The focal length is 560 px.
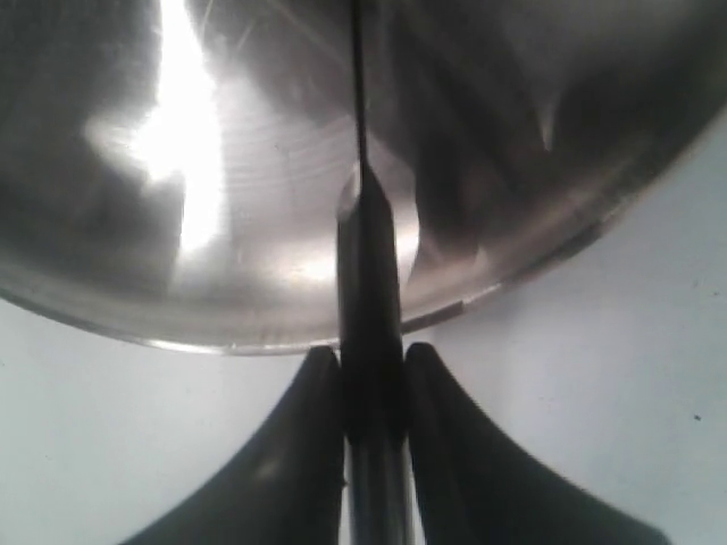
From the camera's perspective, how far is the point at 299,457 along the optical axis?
0.257 feet

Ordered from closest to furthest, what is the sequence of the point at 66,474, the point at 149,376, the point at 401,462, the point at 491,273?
the point at 401,462 < the point at 491,273 < the point at 149,376 < the point at 66,474

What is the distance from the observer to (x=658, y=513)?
17.8 centimetres

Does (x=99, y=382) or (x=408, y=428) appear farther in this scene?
(x=99, y=382)

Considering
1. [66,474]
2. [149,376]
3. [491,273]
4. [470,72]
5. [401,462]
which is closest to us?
[401,462]

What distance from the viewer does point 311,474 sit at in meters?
0.07

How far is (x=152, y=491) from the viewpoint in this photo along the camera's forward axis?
217 mm

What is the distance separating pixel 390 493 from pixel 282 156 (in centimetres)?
8.4

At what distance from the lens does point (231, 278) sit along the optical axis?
0.16 metres

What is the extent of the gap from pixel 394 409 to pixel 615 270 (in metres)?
0.07

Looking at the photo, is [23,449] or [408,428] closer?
[408,428]

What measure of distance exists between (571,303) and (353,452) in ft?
0.26

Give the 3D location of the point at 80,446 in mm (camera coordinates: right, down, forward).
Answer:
(-106, 75, 213)

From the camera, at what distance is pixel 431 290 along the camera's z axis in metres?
0.15

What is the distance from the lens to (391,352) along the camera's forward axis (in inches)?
4.31

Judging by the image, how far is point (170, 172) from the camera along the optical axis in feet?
0.50

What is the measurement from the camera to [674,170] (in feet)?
0.43

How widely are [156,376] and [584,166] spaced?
149 mm

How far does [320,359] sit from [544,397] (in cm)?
8.6

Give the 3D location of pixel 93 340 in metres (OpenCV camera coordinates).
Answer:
(-0.089, 0.031, 0.188)

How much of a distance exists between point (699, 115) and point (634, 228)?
0.098 feet

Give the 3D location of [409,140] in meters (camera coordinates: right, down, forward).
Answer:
(0.012, -0.026, 0.137)

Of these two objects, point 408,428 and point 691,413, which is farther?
point 691,413
